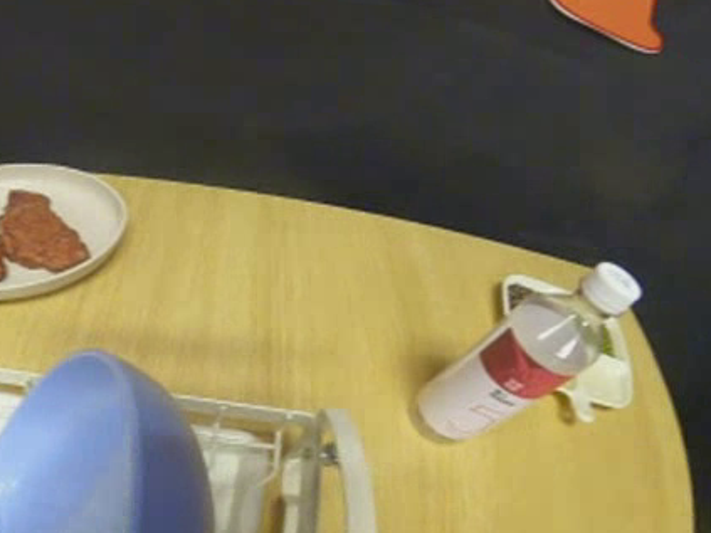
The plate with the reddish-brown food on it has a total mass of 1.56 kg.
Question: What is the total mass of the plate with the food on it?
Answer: 1.56 kg

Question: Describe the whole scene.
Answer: A light wooden table with a curved edge stands against a dark background. On it are a plate of reddish-brown food, a white rack with a blue rounded object, and a clear bottle with a white cap near a small white dish. Part of an orange object shows at the top right.

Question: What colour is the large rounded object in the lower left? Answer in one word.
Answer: Blue

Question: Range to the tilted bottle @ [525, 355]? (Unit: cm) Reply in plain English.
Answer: The distance from the camera to the tilted bottle @ [525, 355] is 27.5 centimetres.

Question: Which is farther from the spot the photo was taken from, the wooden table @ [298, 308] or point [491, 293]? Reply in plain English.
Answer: From the camera's viewpoint, the farther of the wooden table @ [298, 308] and point [491, 293] is point [491, 293].

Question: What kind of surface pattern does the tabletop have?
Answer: A light wood grain

